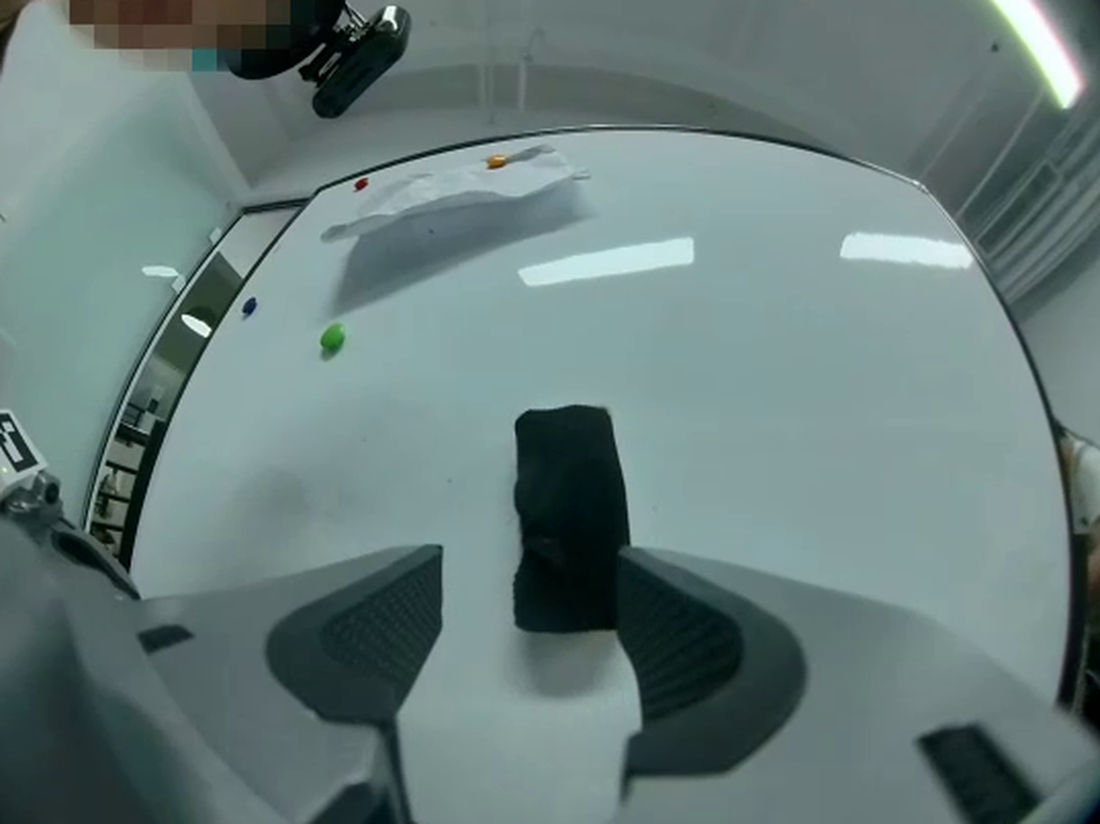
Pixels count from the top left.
the eraser at column 565, row 512 real width: 5.0 centimeters
